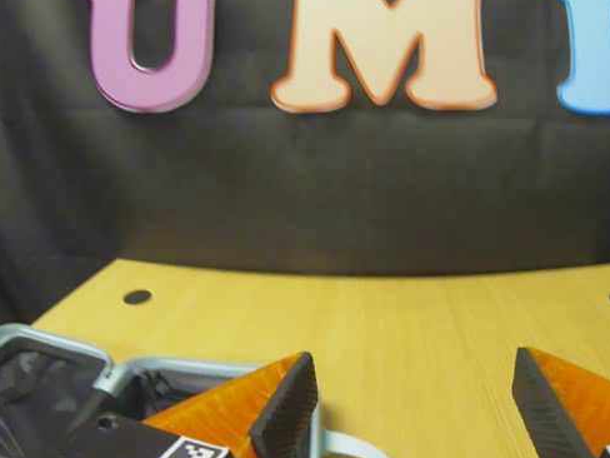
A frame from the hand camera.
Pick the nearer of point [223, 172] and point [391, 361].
point [391, 361]
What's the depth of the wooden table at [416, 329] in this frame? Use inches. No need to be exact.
approx. 22 inches
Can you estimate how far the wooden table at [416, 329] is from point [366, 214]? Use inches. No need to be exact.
approx. 10 inches
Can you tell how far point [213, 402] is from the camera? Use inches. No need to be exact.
approx. 4 inches
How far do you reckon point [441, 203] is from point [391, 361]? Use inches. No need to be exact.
approx. 13 inches
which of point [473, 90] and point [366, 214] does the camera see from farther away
point [366, 214]
